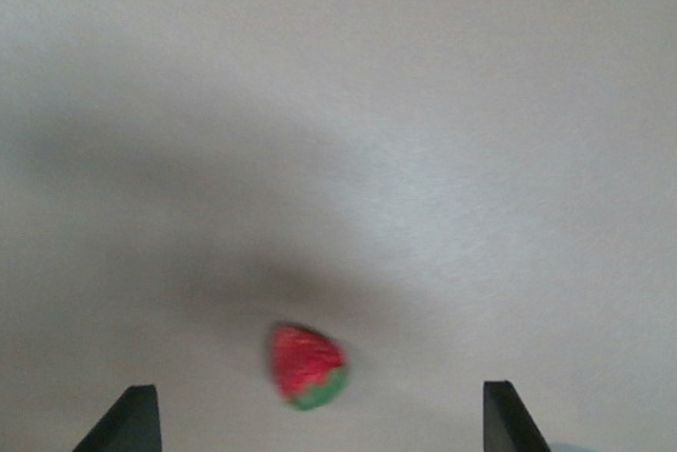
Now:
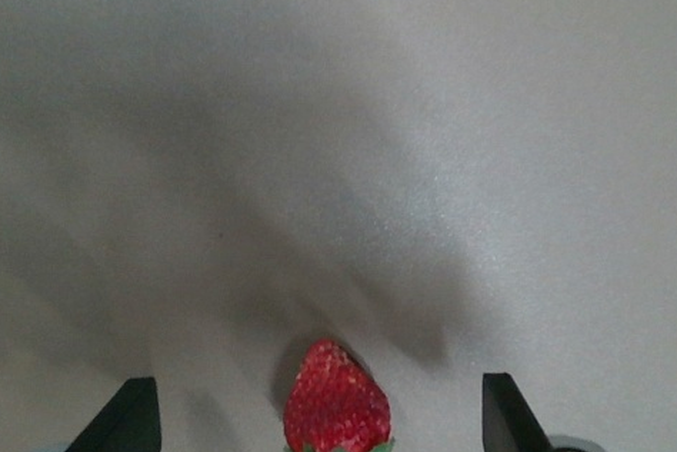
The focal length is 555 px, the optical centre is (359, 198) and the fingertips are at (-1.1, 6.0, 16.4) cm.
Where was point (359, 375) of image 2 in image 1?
[321, 344]
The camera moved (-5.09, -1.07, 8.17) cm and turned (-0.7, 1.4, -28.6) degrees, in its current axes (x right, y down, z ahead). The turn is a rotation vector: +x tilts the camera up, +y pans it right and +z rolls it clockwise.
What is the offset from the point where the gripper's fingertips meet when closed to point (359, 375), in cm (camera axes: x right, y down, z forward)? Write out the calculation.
Same point in image 1: (321, 344)
Lens distortion: small
Corrected for the turn = (321, 344) rotated by (0.7, -1.4, 28.6) degrees = (244, 298)
Shift in x = 244 - 359 = -115 px
Pixels from centre = 244 - 359 = -115 px
Depth = (focal length * move right - pixels from centre * move ahead) / shift = (555 * (-5.09) - (-115) * 8.17) / (-115) = (-2824.95 - (-939.55)) / (-115) = -1885.4 / (-115) = 16.4 cm
Right of the camera = (x - centre x) * depth / focal length = (359 - 359) * 16.4 / 555 = 0.0 cm
Down from the camera = (y - centre y) * depth / focal length = (375 - 198) * 16.4 / 555 = 5.2 cm
Offset = (right, down, depth) - fingertips = (0.0, 5.2, 16.4) - (-1.1, 6.0, 16.4) = (1.1, -0.8, 0.0) cm
Between the fingers? yes
